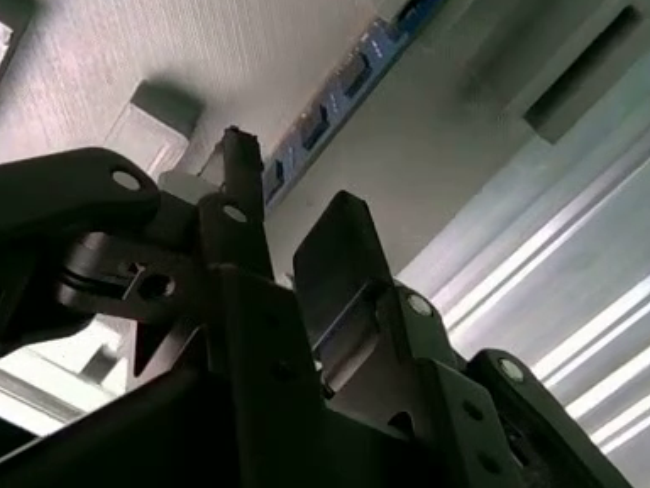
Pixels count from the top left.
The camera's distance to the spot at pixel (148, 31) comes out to sixteen centimetres.
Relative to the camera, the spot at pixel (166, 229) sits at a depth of eleven centimetres.
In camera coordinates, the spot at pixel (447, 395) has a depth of ten centimetres.
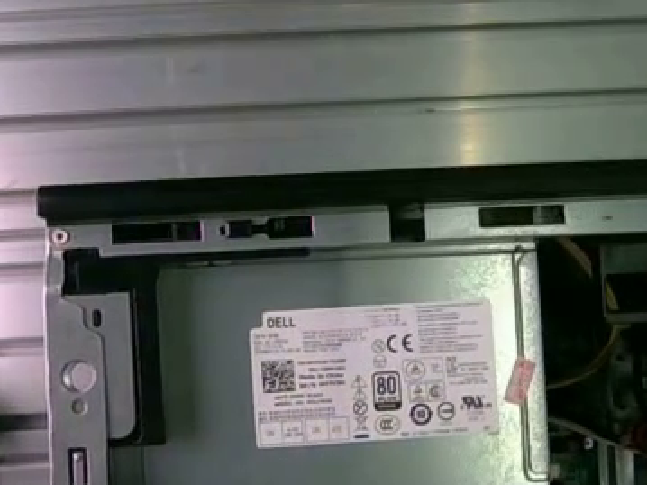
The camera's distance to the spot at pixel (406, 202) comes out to twenty-two centimetres.
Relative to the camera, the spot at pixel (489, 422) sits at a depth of twenty-three centimetres.
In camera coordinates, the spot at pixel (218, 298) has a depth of twenty-two centimetres.
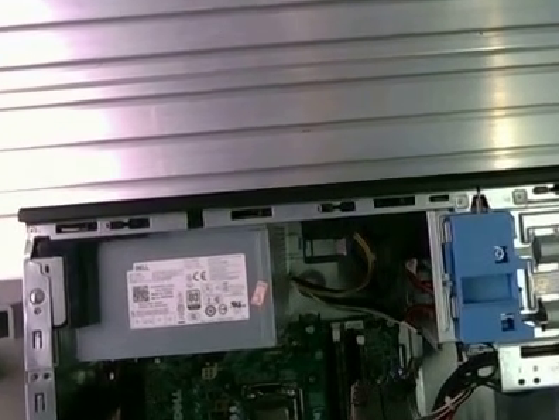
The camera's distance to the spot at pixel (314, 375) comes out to fifty-one centimetres.
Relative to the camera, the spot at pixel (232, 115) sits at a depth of fifty-four centimetres.
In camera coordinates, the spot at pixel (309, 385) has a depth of fifty-one centimetres.
